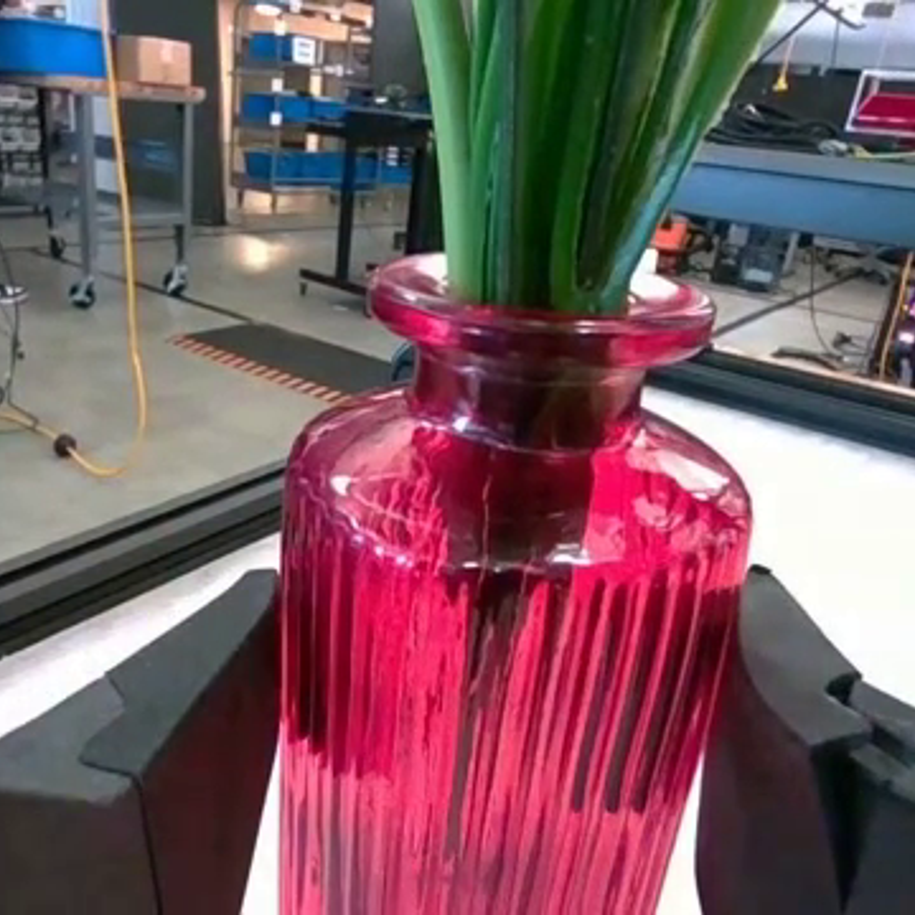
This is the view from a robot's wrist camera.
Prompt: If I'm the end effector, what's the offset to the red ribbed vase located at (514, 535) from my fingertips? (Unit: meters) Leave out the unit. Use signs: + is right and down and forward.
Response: [+0.004, -0.020, -0.020]

